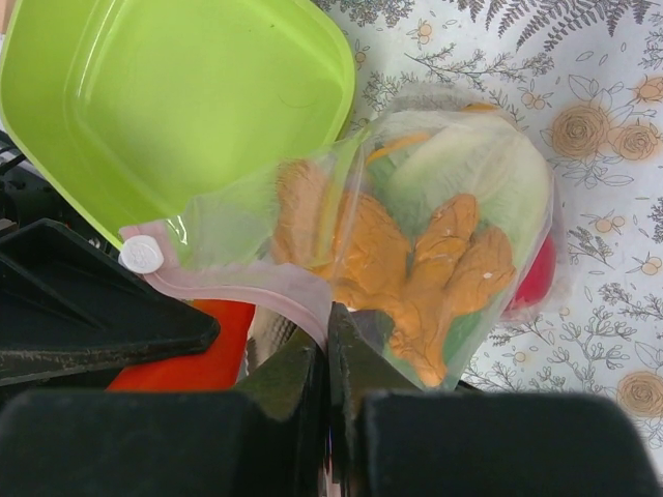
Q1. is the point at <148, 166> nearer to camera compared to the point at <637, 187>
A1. Nope.

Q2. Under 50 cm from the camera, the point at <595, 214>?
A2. Yep.

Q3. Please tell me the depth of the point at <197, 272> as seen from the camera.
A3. 15.5 cm.

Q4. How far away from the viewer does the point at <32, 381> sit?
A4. 14.9 cm.

